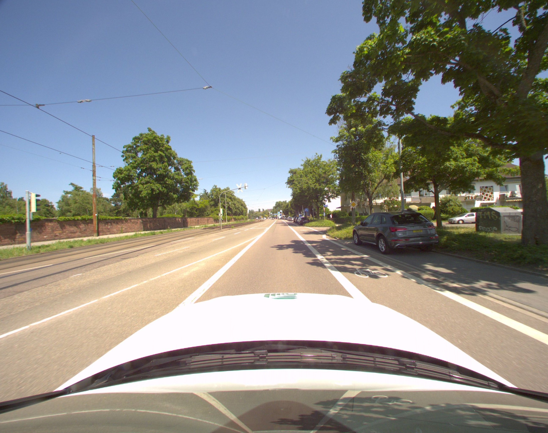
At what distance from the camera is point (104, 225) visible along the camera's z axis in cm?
2377

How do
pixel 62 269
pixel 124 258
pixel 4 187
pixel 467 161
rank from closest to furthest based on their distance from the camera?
1. pixel 62 269
2. pixel 124 258
3. pixel 467 161
4. pixel 4 187

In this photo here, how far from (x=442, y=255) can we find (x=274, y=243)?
7871 mm

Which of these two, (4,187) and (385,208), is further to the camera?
(4,187)

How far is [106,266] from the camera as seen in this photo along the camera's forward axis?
294 inches

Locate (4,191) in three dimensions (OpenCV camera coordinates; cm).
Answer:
(-9494, -828, 7123)

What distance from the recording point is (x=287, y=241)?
12947 millimetres

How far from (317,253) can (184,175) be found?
106ft

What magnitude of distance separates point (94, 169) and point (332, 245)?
25.9 meters

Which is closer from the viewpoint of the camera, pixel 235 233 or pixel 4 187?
pixel 235 233

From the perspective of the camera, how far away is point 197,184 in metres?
39.8

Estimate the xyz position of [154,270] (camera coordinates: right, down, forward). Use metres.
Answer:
(-3.93, 1.73, 6.52)

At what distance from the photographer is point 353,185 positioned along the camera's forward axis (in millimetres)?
17652

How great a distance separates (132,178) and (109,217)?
9.69m

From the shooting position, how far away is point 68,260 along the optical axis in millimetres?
9284

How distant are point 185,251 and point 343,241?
29.9 ft

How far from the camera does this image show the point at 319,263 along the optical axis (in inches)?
259

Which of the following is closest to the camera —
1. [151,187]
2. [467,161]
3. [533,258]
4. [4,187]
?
[533,258]

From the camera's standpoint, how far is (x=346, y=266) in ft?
20.4

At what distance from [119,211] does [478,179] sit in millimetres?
99710

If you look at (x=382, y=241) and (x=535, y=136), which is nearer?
(x=535, y=136)

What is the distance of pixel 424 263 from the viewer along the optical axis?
627 cm

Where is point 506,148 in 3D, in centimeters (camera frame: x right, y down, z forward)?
(618, -179, 554)
